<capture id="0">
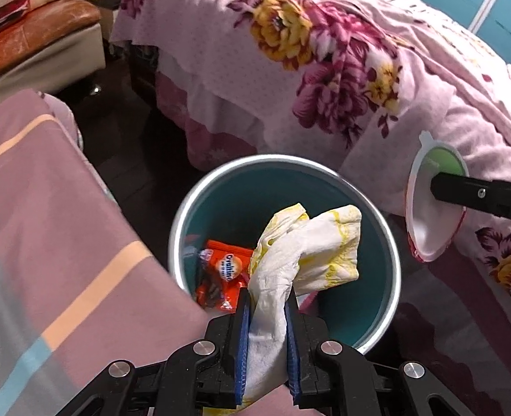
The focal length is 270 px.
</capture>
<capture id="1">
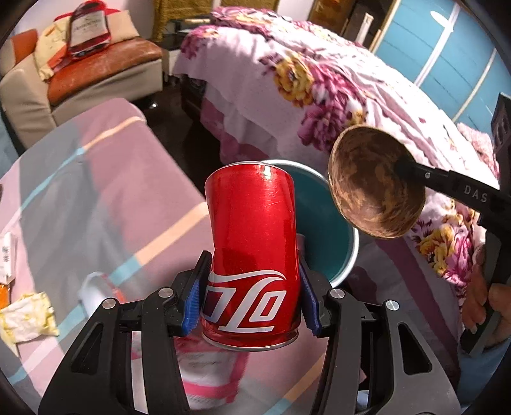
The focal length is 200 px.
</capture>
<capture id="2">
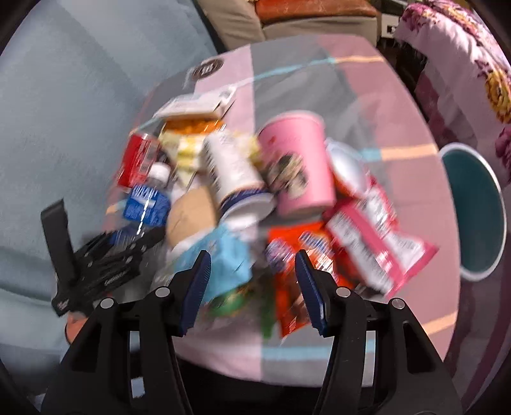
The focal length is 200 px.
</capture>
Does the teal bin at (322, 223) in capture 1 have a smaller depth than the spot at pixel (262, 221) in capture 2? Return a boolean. false
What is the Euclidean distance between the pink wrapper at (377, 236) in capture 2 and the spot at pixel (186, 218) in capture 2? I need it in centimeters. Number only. 19.2
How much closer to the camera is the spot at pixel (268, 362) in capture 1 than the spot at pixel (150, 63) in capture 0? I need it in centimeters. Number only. 38.4
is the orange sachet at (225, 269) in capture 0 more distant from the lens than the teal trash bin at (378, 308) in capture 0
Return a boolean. true
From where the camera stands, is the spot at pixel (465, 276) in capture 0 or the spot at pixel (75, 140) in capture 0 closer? spot at pixel (465, 276) in capture 0
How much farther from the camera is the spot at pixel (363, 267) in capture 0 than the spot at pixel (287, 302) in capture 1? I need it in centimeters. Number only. 23.1
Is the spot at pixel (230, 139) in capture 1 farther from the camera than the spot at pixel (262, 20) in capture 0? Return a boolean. true
